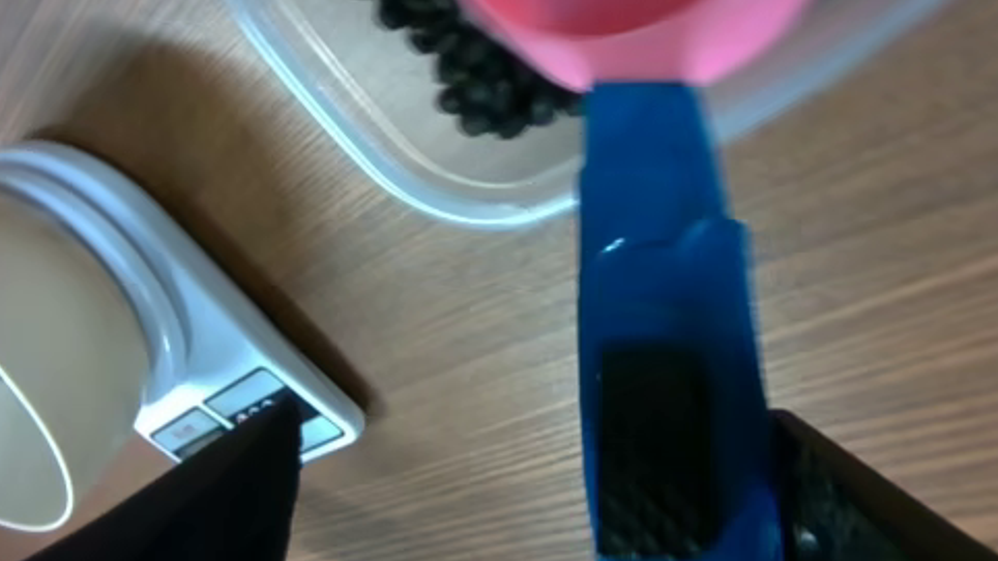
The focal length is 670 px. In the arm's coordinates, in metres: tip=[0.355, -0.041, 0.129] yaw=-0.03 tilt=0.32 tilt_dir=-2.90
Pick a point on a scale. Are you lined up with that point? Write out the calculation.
Scale: pixel (226, 363)
Going straight down, the gripper lands at: (668, 94)
Error right in the picture ≈ -0.196 m
Error up in the picture ≈ -0.155 m
Picture right, in the arm's axes = (cos(yaw), sin(yaw)) = (cos(-0.03), sin(-0.03)) = (1.000, -0.030)
Picture up, in the arm's axes = (-sin(yaw), cos(yaw)) = (0.030, 1.000)
Move = error right × picture right + error up × picture up = -0.196 × (1.000, -0.030) + (-0.155) × (0.030, 1.000) = (-0.201, -0.149) m
Target = tip + move = (0.355, -0.041) + (-0.201, -0.149) = (0.154, -0.190) m
Distance to move = √((-0.201)² + (-0.149)²) = 0.250 m
Lined up (within 0.02 m)? 0.250 ≥ 0.02, so no
